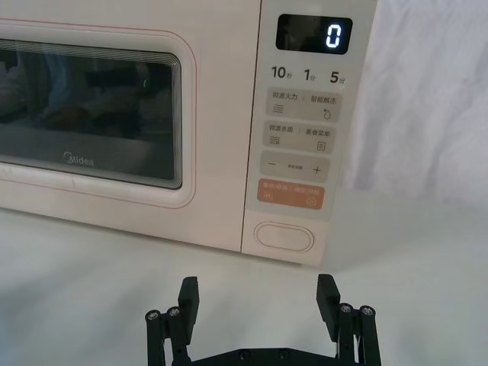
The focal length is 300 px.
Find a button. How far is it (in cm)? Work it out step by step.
Location: (284, 236)
Opposite edges: (254, 231), (313, 241)
Span in pixels = √((313 - 254)² + (241 - 231)²) = 60 px
Physical span ≈ 5.8 cm
Depth = focal length · physical span / span in pixels = 300 · 5.8 / 60 = 29.0 cm
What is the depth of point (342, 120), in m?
0.237
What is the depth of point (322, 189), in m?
0.263
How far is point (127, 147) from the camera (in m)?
0.294
